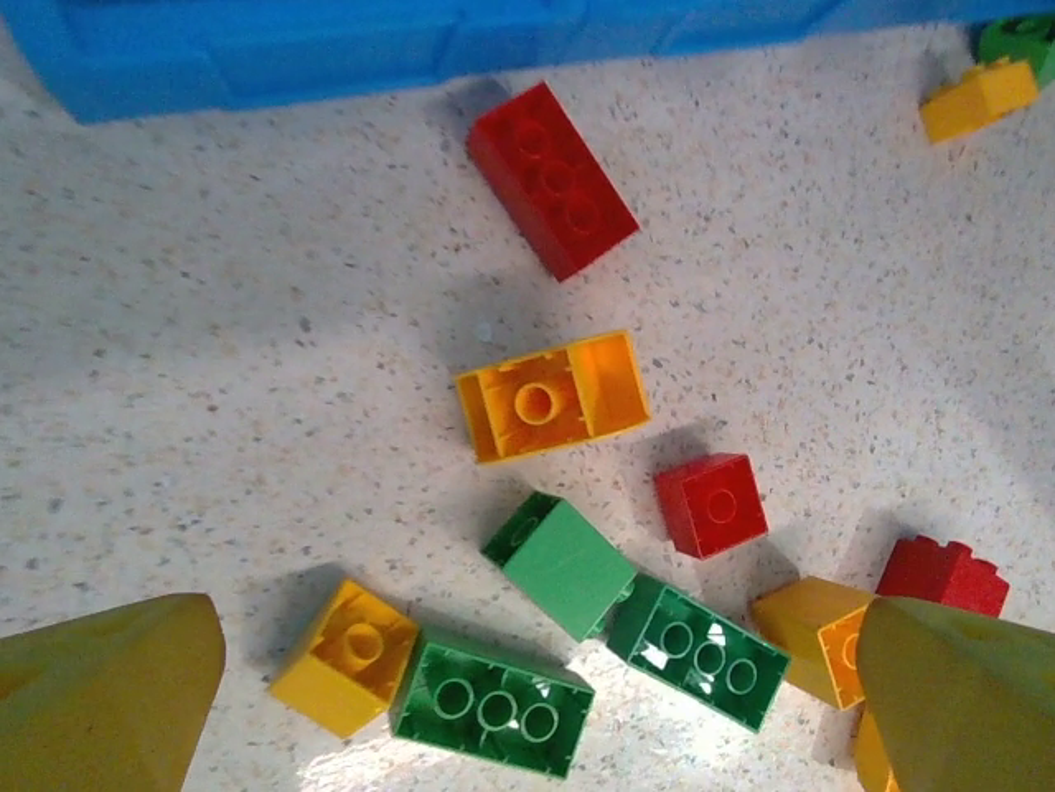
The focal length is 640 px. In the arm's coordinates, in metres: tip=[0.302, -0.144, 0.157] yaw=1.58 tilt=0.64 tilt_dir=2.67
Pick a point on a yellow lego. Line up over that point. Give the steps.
Yellow lego: pixel (342, 675)
Going straight down, the gripper lands at: (410, 522)
Offset right in the picture ≈ -0.023 m
Offset up in the picture ≈ -0.043 m
Picture right, in the arm's axes = (cos(yaw), sin(yaw)) = (cos(1.58), sin(1.58)) = (-0.009, 1.000)
Picture up, in the arm's axes = (-sin(yaw), cos(yaw)) = (-1.000, -0.009)
Move = offset right · picture right + offset up · picture up = -0.023 · (-0.009, 1.000) + (-0.043) · (-1.000, -0.009) = (0.043, -0.023) m
Goal = tip + move = (0.302, -0.144) + (0.043, -0.023) = (0.345, -0.167) m
Length of the move = √(0.043² + (-0.023)²) = 0.049 m
Lined up to begin with (within 0.02 m)? 0.049 ≥ 0.02, so no
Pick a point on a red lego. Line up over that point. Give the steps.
Red lego: pixel (548, 180)
Going straight down, the gripper lands at: (410, 522)
Offset right in the picture ≈ 0.045 m
Offset up in the picture ≈ 0.123 m
Picture right, in the arm's axes = (cos(yaw), sin(yaw)) = (cos(1.58), sin(1.58)) = (-0.009, 1.000)
Picture up, in the arm's axes = (-sin(yaw), cos(yaw)) = (-1.000, -0.009)
Move = offset right · picture right + offset up · picture up = 0.045 · (-0.009, 1.000) + 0.123 · (-1.000, -0.009) = (-0.123, 0.044) m
Goal = tip + move = (0.302, -0.144) + (-0.123, 0.044) = (0.179, -0.100) m
Length of the move = √((-0.123)² + 0.044²) = 0.131 m
Lined up to begin with (within 0.02 m)? 0.131 ≥ 0.02, so no
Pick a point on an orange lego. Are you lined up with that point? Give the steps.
Orange lego: pixel (811, 617)
Going straight down, the gripper lands at: (410, 522)
Offset right in the picture ≈ 0.145 m
Offset up in the picture ≈ -0.037 m
Picture right, in the arm's axes = (cos(yaw), sin(yaw)) = (cos(1.58), sin(1.58)) = (-0.009, 1.000)
Picture up, in the arm's axes = (-sin(yaw), cos(yaw)) = (-1.000, -0.009)
Move = offset right · picture right + offset up · picture up = 0.145 · (-0.009, 1.000) + (-0.037) · (-1.000, -0.009) = (0.036, 0.145) m
Goal = tip + move = (0.302, -0.144) + (0.036, 0.145) = (0.338, 0.001) m
Length of the move = √(0.036² + 0.145²) = 0.149 m
Lined up (within 0.02 m)? 0.149 ≥ 0.02, so no
